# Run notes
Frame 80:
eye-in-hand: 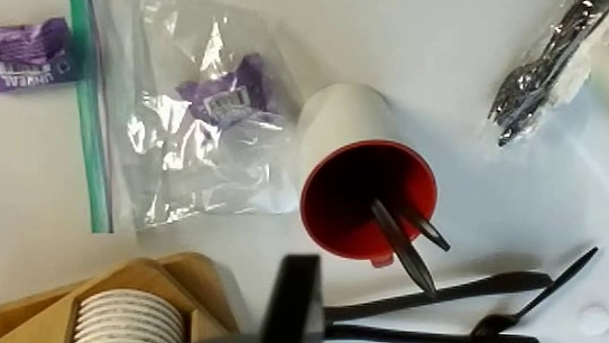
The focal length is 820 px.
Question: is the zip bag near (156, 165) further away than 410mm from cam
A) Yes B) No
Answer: A

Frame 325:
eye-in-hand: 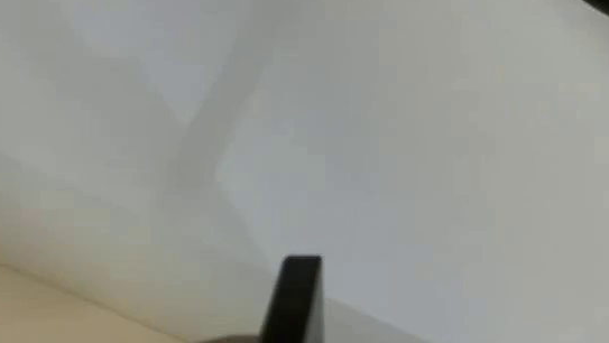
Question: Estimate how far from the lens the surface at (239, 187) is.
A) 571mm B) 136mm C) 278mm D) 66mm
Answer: A

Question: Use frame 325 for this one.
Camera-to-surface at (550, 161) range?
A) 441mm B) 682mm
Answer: A

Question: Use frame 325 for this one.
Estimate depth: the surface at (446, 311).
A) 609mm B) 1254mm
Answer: A

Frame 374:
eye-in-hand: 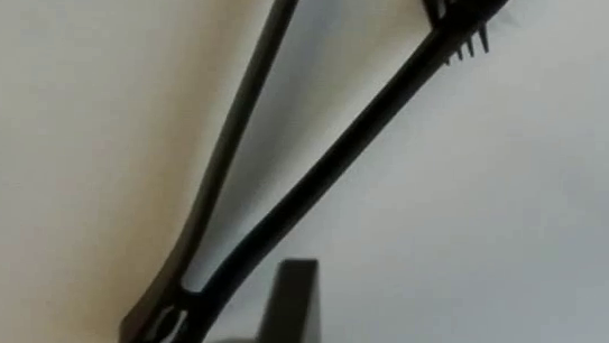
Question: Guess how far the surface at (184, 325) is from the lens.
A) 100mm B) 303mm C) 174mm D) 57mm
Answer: B

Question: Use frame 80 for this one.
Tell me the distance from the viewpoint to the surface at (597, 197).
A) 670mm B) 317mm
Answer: A

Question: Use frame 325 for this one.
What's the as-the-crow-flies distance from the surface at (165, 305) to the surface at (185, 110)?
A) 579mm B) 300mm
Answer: B

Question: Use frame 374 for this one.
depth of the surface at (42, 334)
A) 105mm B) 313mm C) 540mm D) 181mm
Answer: B

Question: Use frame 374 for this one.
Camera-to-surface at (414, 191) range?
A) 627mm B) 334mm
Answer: B

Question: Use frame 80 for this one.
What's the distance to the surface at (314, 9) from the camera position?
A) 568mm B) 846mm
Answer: A

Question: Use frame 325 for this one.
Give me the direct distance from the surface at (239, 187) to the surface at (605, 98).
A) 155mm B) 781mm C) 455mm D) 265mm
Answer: D

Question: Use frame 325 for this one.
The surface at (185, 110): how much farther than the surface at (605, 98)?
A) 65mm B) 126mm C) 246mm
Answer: B

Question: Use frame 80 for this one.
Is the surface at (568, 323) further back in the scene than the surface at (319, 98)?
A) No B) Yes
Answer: B

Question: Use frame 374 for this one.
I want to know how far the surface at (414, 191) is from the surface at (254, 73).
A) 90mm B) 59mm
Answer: A

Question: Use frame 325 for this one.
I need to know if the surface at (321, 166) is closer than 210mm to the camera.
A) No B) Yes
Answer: A

